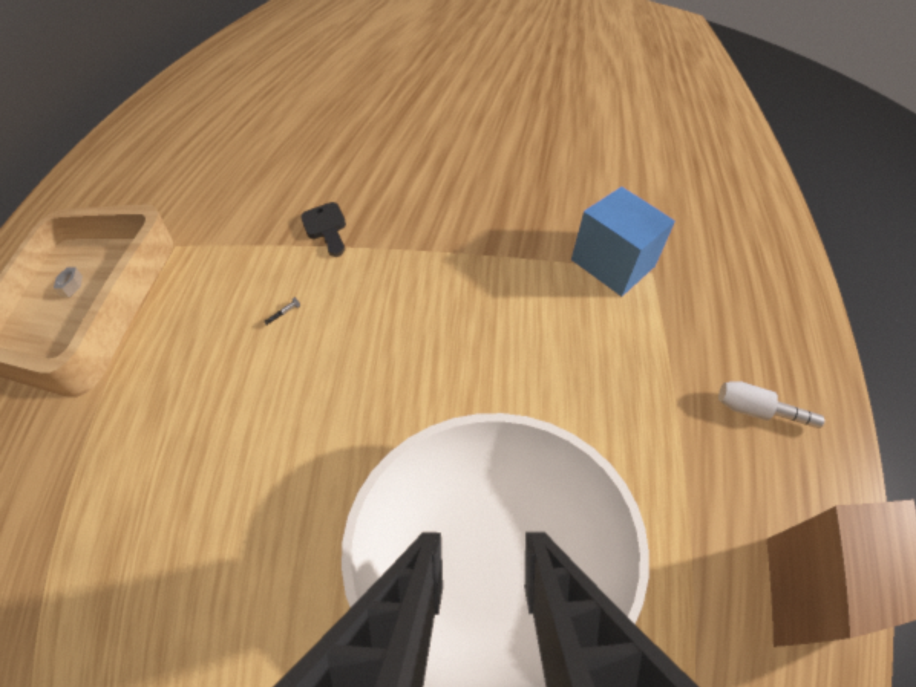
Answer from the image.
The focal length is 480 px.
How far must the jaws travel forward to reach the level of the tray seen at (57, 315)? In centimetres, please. The tray seen at (57, 315) is 7.6 cm ahead.
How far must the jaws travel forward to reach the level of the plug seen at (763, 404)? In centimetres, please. The plug seen at (763, 404) is 5.6 cm ahead.
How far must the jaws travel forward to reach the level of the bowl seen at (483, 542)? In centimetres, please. The bowl seen at (483, 542) is 3.0 cm ahead.
